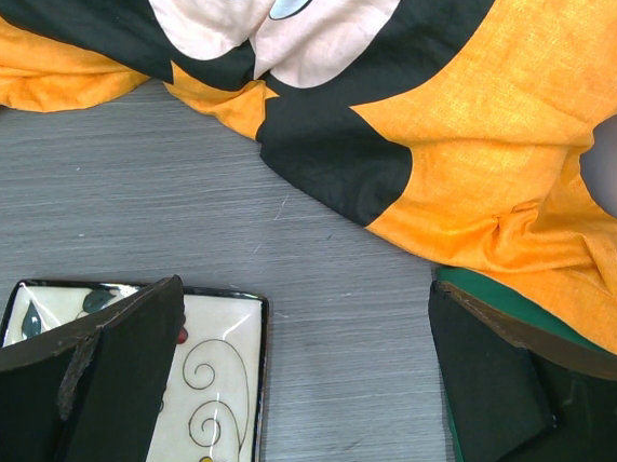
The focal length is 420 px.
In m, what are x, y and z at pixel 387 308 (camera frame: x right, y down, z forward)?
(0.067, 0.066, 0.358)

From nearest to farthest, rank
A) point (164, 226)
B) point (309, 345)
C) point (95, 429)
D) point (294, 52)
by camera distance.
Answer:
point (95, 429) < point (294, 52) < point (309, 345) < point (164, 226)

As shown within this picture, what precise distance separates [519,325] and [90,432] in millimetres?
99

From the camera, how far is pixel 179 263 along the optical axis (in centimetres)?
36.7

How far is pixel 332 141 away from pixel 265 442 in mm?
242

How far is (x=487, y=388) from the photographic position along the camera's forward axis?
9.7 cm

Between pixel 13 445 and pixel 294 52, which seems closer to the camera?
pixel 13 445

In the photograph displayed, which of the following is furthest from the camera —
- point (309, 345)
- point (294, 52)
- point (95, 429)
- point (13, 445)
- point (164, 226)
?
point (164, 226)

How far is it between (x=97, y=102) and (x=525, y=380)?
1.426ft

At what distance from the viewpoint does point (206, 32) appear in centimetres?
32.5

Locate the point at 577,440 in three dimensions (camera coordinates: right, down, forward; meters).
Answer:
(0.042, 0.033, 0.064)

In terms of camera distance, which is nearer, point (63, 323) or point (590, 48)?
point (590, 48)

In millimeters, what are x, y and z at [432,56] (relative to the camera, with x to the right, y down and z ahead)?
(81, -114, 277)

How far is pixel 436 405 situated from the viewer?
13.29 inches

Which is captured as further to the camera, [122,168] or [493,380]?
[122,168]

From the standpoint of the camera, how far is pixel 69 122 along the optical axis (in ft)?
1.320

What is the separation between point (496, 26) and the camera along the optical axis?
0.255 m

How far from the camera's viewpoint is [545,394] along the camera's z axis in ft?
0.240

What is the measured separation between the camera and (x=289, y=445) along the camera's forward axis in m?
0.328

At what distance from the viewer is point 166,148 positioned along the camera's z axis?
39.6 centimetres

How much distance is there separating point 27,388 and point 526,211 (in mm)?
354

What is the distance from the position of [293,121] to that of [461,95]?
129mm

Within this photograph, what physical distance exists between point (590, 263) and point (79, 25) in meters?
0.439
